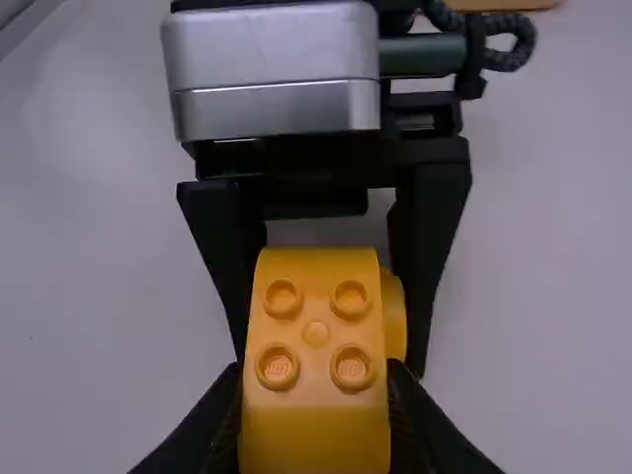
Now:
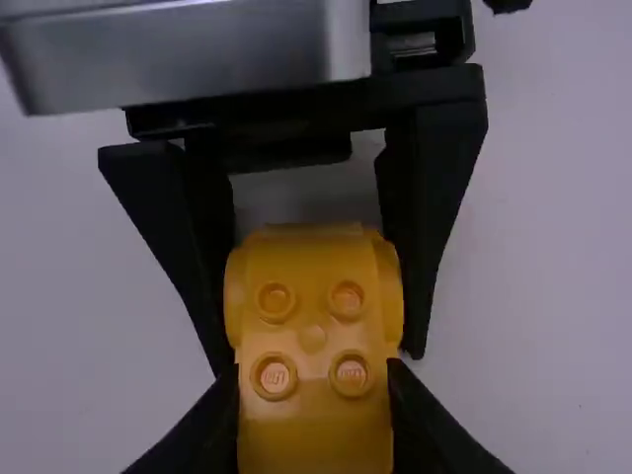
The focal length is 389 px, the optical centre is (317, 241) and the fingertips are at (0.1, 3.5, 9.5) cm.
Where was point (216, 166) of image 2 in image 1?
[258, 208]
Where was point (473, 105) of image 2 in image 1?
[461, 165]
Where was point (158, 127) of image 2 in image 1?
[218, 174]
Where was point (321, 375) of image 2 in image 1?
[322, 367]
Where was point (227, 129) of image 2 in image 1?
[272, 176]
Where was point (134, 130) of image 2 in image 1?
[201, 176]
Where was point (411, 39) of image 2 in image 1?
[414, 119]
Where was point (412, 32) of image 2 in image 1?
[415, 113]
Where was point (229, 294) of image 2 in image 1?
[252, 304]
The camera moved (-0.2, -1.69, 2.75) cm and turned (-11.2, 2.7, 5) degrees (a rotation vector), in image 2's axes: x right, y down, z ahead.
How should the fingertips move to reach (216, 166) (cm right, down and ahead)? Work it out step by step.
Match in image 1: (258, 208)
Lens distortion: small
With the camera's turn undone = (258, 208) rotated by (11.2, -2.7, -5) degrees = (230, 135)
Shift in y = 135 - 166 = -31 px
Pixels from centre = 135 - 241 = -106 px
Depth = (focal length * move down - pixels from centre * move ahead) / shift = (389 * (-1.69) - (-106) * 2.75) / (-31) = (-657.41 - (-291.5)) / (-31) = -365.91 / (-31) = 11.8 cm
Right of the camera = (x - centre x) * depth / focal length = (216 - 317) * 11.8 / 389 = -3.1 cm
Down from the camera = (y - centre y) * depth / focal length = (166 - 241) * 11.8 / 389 = -2.3 cm
From the fingertips = (right, down, depth) - fingertips = (-3.1, -2.3, 11.8) - (0.1, 3.5, 9.5) = (-3.2, -5.8, 2.3) cm
Would the fingertips close on that exact spot? no
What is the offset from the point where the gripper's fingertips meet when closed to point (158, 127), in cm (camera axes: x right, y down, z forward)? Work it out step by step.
Match in image 1: (218, 174)
Lens distortion: small
With the camera's turn undone = (218, 174) rotated by (11.2, -2.7, -5) degrees = (183, 101)
Shift in y = 101 - 127 = -26 px
Pixels from centre = 101 - 241 = -140 px
Depth = (focal length * move down - pixels from centre * move ahead) / shift = (389 * (-1.69) - (-140) * 2.75) / (-26) = (-657.41 - (-385)) / (-26) = -272.41 / (-26) = 10.5 cm
Right of the camera = (x - centre x) * depth / focal length = (158 - 317) * 10.5 / 389 = -4.3 cm
Down from the camera = (y - centre y) * depth / focal length = (127 - 241) * 10.5 / 389 = -3.1 cm
From the fingertips = (right, down, depth) - fingertips = (-4.3, -3.1, 10.5) - (0.1, 3.5, 9.5) = (-4.4, -6.6, 1.0) cm
Would the fingertips close on that exact spot? no
